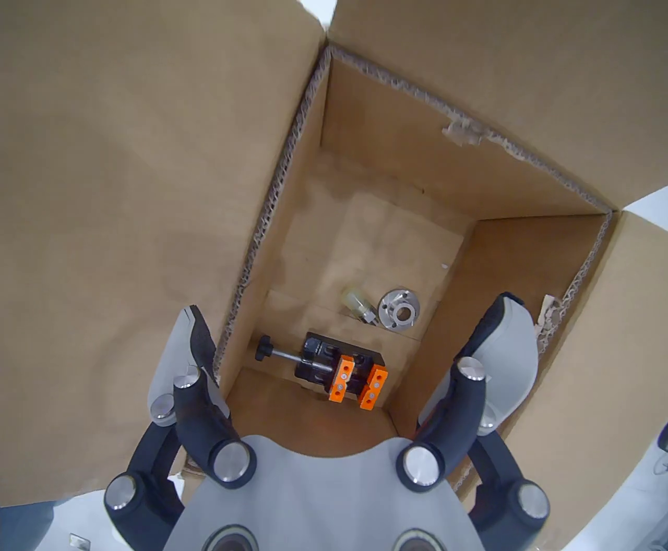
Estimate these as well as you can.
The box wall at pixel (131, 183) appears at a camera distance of 4.3 in.
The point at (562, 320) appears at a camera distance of 7.1 in.
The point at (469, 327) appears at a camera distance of 10.6 in.
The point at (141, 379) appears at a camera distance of 5.6 in.
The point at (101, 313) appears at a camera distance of 4.7 in.
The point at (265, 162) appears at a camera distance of 5.4 in.
